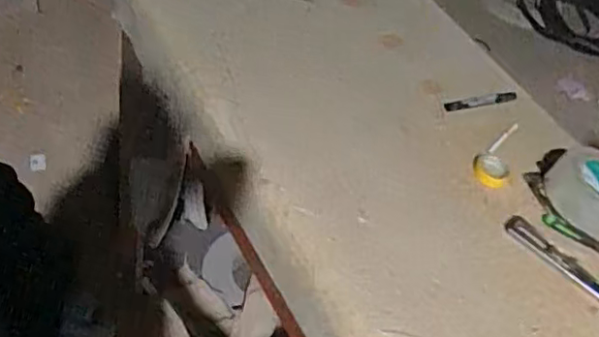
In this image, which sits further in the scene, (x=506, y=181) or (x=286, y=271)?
(x=506, y=181)

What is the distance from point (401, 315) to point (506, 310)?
128 mm

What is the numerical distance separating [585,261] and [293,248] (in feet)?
1.218

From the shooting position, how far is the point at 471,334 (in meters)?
0.686

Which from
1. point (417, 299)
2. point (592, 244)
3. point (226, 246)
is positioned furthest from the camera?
point (226, 246)

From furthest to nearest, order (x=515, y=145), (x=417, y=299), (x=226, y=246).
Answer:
(x=226, y=246) → (x=515, y=145) → (x=417, y=299)

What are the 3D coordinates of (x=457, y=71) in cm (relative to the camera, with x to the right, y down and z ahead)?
(29.4, -18.1, 113.9)

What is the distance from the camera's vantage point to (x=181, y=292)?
1364mm

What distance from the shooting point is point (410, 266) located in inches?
28.85

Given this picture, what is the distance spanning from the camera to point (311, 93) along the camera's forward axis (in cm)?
131.6

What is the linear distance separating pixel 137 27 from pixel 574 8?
215.1 centimetres

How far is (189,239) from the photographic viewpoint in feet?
4.464

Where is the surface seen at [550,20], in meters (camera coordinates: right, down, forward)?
(1.040, -0.614, 2.550)

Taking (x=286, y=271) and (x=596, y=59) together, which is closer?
(x=286, y=271)

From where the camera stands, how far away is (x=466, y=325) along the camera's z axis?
0.691 metres

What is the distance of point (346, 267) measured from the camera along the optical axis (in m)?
0.721

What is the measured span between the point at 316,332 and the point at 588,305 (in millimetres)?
333

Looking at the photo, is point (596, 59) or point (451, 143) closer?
point (451, 143)

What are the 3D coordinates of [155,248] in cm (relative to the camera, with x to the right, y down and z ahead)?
(-33.6, 18.7, 143.3)

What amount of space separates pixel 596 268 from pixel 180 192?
0.777m

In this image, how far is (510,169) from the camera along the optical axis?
2.797 feet

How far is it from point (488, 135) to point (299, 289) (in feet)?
1.275

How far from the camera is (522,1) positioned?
2.535 meters
